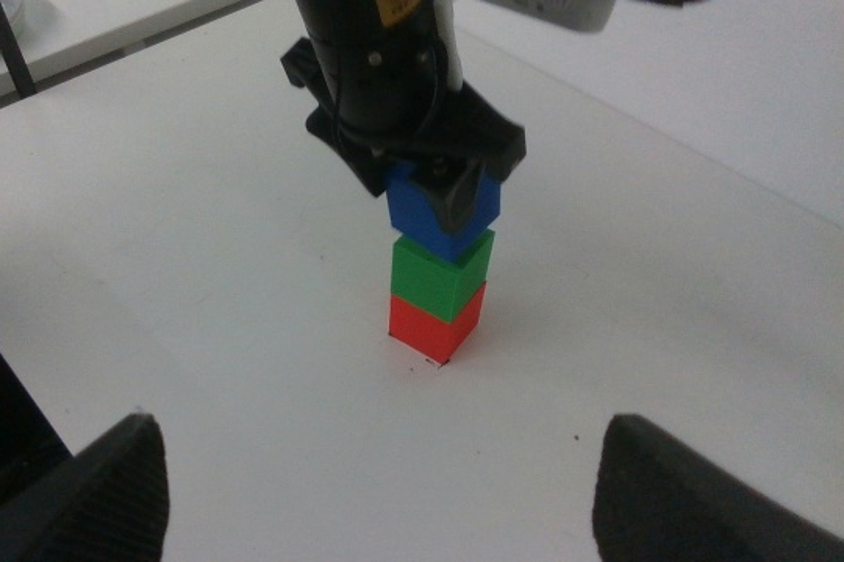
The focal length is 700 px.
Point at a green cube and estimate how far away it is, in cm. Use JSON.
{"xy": [435, 283], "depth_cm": 46.2}
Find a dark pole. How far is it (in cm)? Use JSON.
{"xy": [2, 36], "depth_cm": 70.5}
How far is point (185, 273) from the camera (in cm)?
58.1
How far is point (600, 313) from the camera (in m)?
0.557
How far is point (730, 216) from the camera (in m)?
0.633
